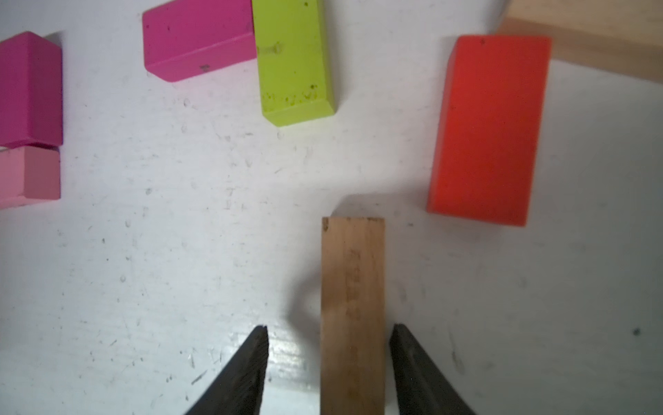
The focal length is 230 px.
- i need the depth for the wood bar at (x=353, y=287)
Roughly is fine.
- roughly 9 cm
- From the spot at pixel (x=480, y=279), how far is the spot at pixel (x=190, y=218)? Roughly is fine.
- roughly 14 cm
- Work out how far the spot at pixel (x=416, y=348) is from the camera's viewpoint. Roughly is fine.
- roughly 8 cm
- Tell me the distance from the viewpoint to the spot at pixel (x=204, y=320). Roughly is fine.
- roughly 12 cm
- Tell me if the spot at pixel (x=316, y=264) is beyond 4 cm from the camera.
- yes
- From this vantage point, how far off is the spot at pixel (x=480, y=279)? Roughly is fine.
- roughly 9 cm
